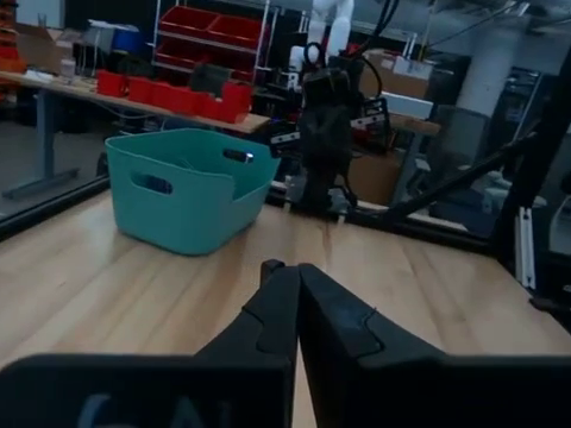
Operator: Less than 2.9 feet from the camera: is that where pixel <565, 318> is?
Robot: Yes.
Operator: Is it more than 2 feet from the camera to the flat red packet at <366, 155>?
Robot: Not in this picture.
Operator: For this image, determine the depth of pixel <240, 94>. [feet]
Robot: 6.8
